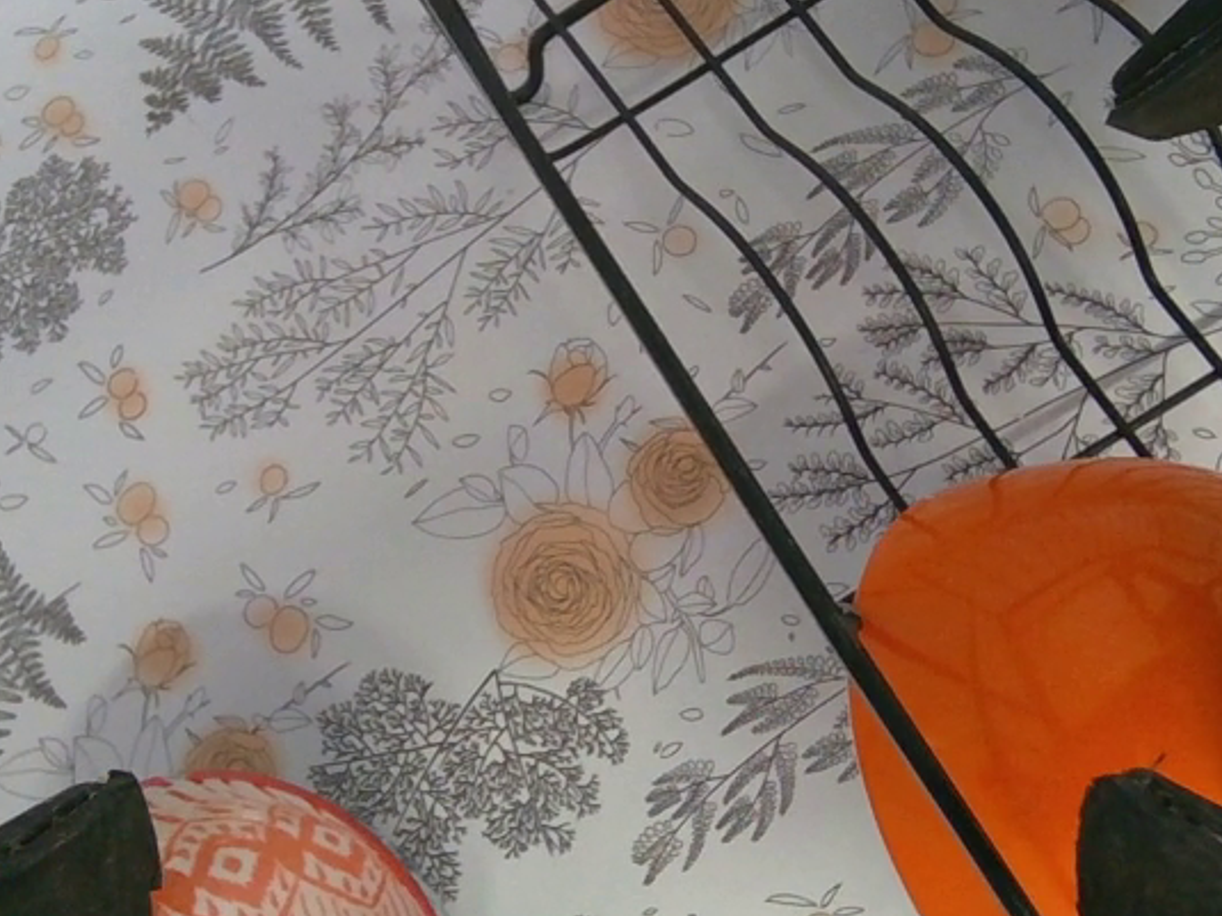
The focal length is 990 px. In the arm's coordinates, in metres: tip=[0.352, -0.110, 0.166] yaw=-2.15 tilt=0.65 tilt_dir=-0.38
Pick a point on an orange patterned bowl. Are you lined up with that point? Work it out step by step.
Orange patterned bowl: pixel (1134, 617)
Going straight down, the gripper lands at: (706, 732)
Error right in the picture: about 0.069 m
Error up in the picture: about 0.021 m
Picture right, in the arm's axes = (cos(yaw), sin(yaw)) = (cos(-2.15), sin(-2.15)) = (-0.547, -0.837)
Picture up, in the arm's axes = (-sin(yaw), cos(yaw)) = (0.837, -0.547)
Move = error right * picture right + error up * picture up = 0.069 * (-0.547, -0.837) + 0.021 * (0.837, -0.547) = (-0.020, -0.069) m
New position = tip + move = (0.352, -0.110) + (-0.020, -0.069) = (0.332, -0.179) m
Distance to move = sqrt((-0.020)^2 + (-0.069)^2) = 0.072 m
Lined up (within 0.02 m)? 0.072 >= 0.02, so no
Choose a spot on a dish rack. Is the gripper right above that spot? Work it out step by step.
Dish rack: pixel (1129, 435)
Going straight down, the gripper lands at: (706, 732)
Error right in the picture: about 0.106 m
Error up in the picture: about 0.070 m
Picture right, in the arm's axes = (cos(yaw), sin(yaw)) = (cos(-2.15), sin(-2.15)) = (-0.547, -0.837)
Picture up, in the arm's axes = (-sin(yaw), cos(yaw)) = (0.837, -0.547)
Move = error right * picture right + error up * picture up = 0.106 * (-0.547, -0.837) + 0.070 * (0.837, -0.547) = (0.001, -0.127) m
New position = tip + move = (0.352, -0.110) + (0.001, -0.127) = (0.353, -0.237) m
Distance to move = sqrt(0.001^2 + (-0.127)^2) = 0.127 m
Lined up (within 0.02 m)? 0.127 >= 0.02, so no
